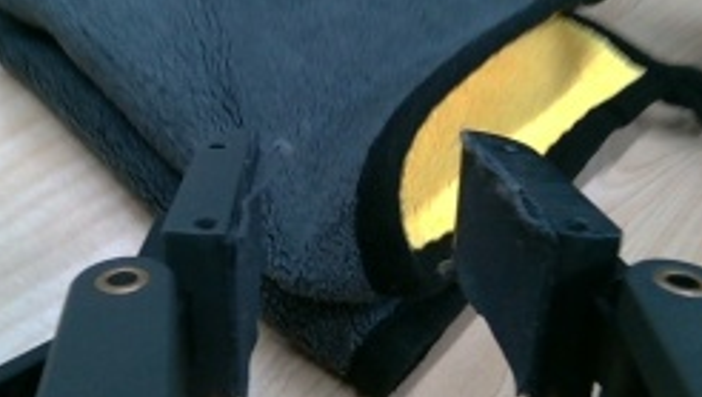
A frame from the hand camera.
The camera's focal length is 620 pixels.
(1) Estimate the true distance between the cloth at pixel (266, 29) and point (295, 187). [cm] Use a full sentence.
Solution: The 3D distance between the cloth at pixel (266, 29) and point (295, 187) comes to 6.0 cm.
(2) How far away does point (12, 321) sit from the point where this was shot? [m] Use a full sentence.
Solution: Point (12, 321) sits 0.123 m from the camera.
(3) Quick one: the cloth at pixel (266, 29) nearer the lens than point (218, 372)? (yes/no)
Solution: No
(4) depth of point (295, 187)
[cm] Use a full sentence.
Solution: In camera coordinates, point (295, 187) has a depth of 15.1 cm.
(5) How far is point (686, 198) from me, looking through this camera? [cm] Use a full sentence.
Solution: Point (686, 198) sits 23.4 cm from the camera.
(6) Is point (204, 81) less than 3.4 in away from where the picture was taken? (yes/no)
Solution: No
